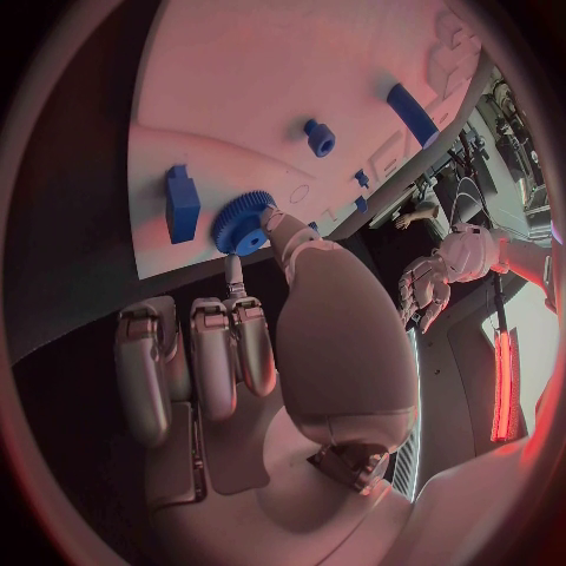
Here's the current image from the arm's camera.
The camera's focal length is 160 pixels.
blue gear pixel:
(x=242, y=221)
